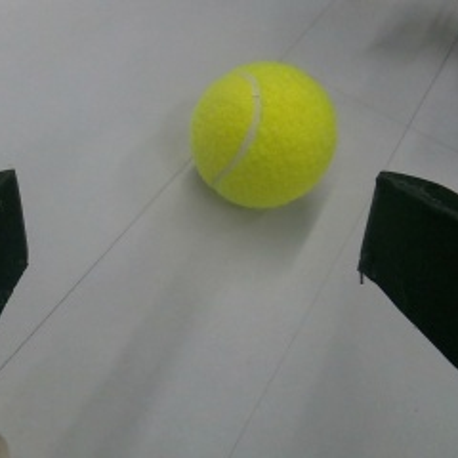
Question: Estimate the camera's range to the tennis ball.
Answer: 166 mm

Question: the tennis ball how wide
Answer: 63 mm

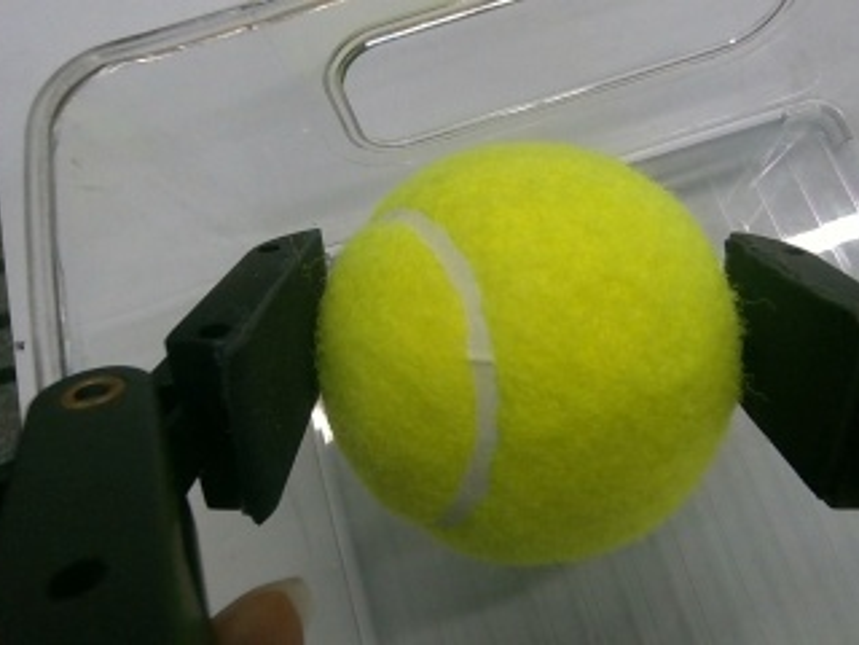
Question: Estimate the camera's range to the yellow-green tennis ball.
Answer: 80 mm

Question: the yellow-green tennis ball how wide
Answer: 66 mm

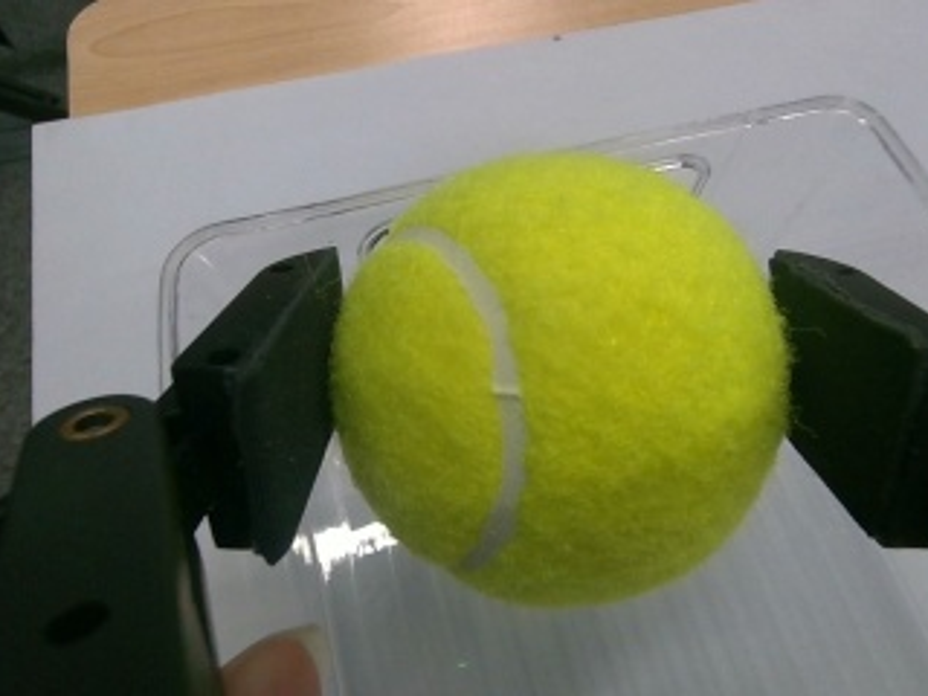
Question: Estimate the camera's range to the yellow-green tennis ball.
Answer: 79 mm

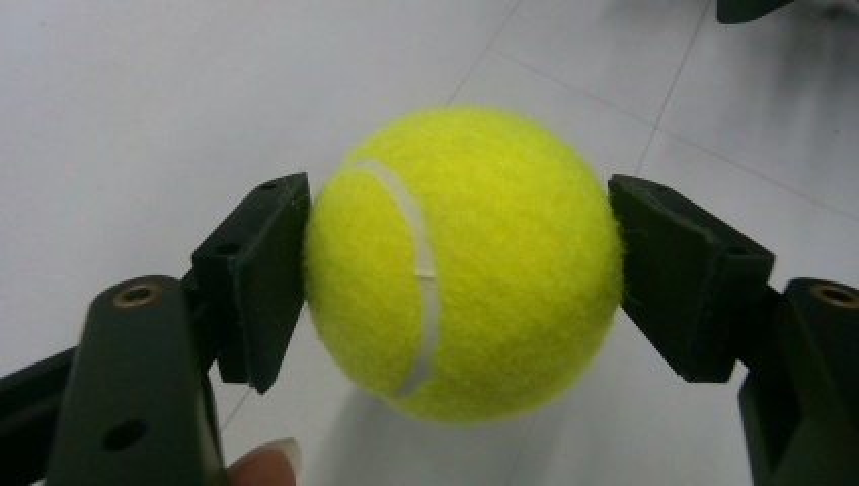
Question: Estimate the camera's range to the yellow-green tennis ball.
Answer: 80 mm

